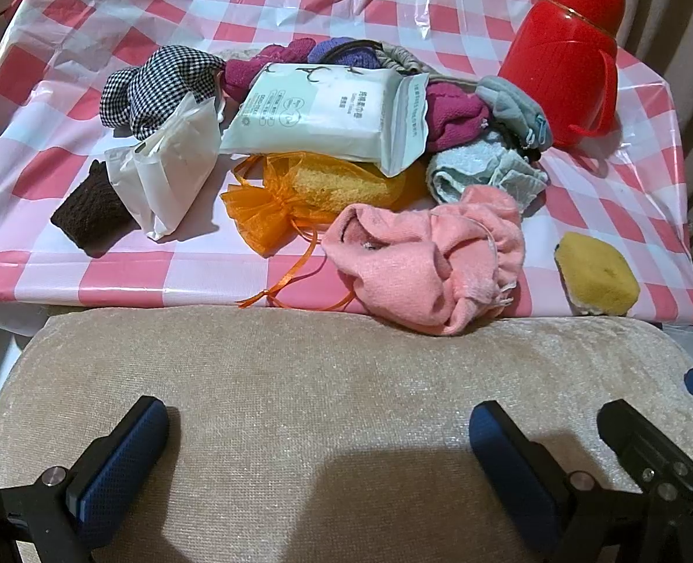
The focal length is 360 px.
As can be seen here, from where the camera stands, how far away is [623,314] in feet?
0.688

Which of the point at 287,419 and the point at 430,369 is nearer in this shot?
the point at 287,419

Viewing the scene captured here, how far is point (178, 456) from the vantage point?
91 mm

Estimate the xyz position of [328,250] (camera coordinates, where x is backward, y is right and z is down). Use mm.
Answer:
(-170, -9, -15)

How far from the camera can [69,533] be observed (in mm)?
41

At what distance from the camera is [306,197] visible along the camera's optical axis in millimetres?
210

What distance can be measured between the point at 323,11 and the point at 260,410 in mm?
600

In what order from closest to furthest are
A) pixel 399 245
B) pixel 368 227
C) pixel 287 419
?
1. pixel 287 419
2. pixel 399 245
3. pixel 368 227

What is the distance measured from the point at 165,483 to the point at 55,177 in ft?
0.905

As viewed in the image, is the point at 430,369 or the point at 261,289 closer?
the point at 430,369

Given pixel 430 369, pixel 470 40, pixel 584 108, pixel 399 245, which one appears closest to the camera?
pixel 430 369

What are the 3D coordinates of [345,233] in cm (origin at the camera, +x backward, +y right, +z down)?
(-18.2, 0.0, -2.4)

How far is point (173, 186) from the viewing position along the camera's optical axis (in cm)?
18.4

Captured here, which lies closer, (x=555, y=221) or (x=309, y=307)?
(x=309, y=307)

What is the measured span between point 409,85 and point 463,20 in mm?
441

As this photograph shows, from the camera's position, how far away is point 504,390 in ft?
0.396

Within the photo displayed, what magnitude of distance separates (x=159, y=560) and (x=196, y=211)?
199 millimetres

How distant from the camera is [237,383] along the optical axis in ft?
0.384

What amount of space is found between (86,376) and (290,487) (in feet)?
0.306

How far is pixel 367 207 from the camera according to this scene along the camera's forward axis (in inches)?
7.04

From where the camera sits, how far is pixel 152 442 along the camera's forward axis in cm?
8.6

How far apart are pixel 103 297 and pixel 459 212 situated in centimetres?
20.2

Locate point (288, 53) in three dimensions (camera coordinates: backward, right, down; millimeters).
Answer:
(-275, -48, -207)
